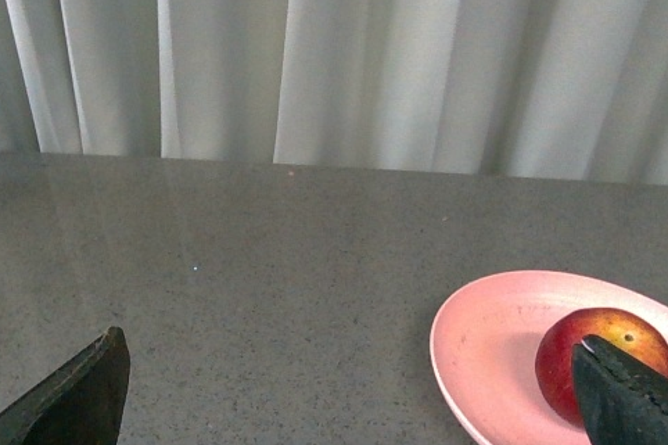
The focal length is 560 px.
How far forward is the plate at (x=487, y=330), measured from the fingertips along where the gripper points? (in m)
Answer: Close to 0.275 m.
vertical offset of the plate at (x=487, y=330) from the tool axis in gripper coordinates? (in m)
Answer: Shift 0.224 m down.
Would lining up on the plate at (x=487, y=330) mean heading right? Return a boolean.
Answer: True
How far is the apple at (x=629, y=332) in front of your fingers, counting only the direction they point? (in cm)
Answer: About 19.3 cm, forward only.
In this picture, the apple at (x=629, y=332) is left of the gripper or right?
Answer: Right, I think.
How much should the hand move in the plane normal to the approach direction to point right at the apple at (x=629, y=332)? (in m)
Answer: It's 0.204 m right and 0.158 m down in the gripper's frame.
